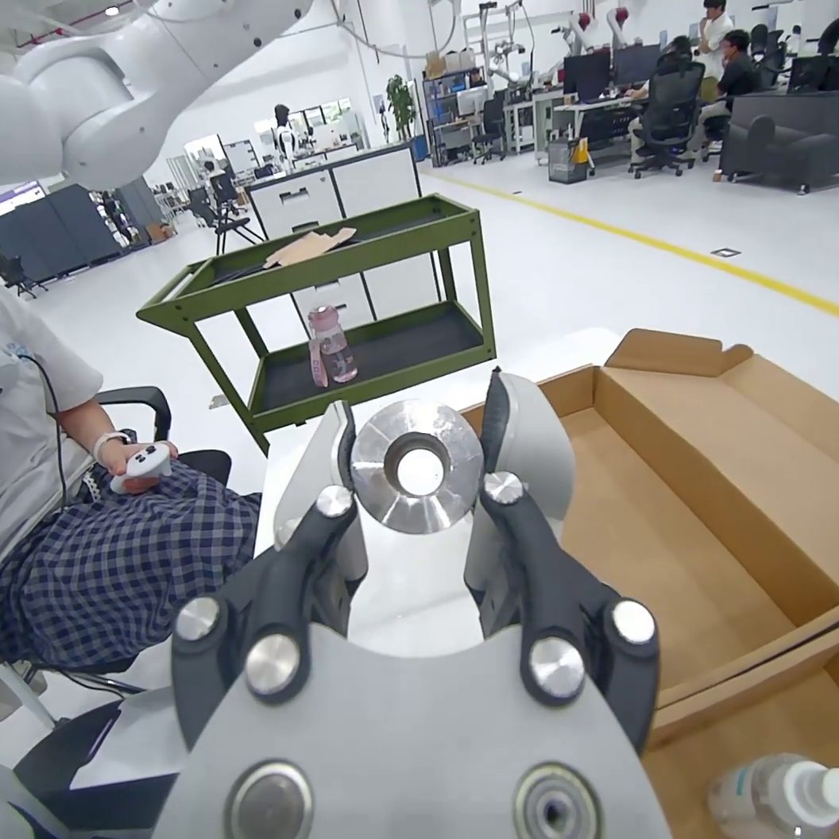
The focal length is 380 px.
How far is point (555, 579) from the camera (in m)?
0.071
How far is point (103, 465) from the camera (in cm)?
61.1
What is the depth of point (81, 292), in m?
4.382
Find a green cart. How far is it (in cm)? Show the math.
Location: (334, 266)
Edges: (207, 368), (484, 251)
Size in the image = √((484 − 207)² + (368 − 251)²) = 301 px
True size ≈ 64.9 cm
Depth = focal length × true size ÷ size in the image = 380 × 64.9 ÷ 301 = 81.9 cm
